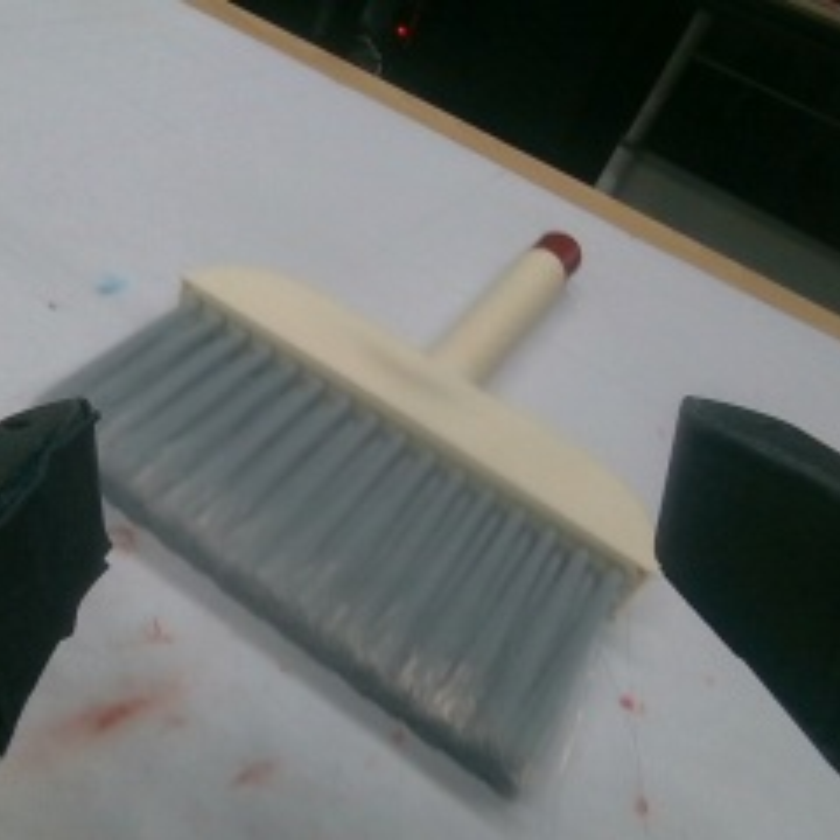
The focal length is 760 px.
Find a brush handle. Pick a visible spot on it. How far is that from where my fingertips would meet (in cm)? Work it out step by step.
Where the fingertips would meet: pixel (380, 478), depth: about 11.2 cm
Brush handle: pixel (509, 306), depth: about 28.6 cm
Forward = object depth - fingertip depth = 28.6 - 11.2 = 17.4 cm
Right of the fingertips: about 6.3 cm
Down from the fingertips: about -5.2 cm
Straight-line distance = sqrt(forward^2 + right^2 + down^2) = sqrt(17.4^2 + 6.3^2 + (-5.2)^2) = 19.2 cm
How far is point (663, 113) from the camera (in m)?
1.493
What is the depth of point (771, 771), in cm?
18.7
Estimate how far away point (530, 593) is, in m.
0.190
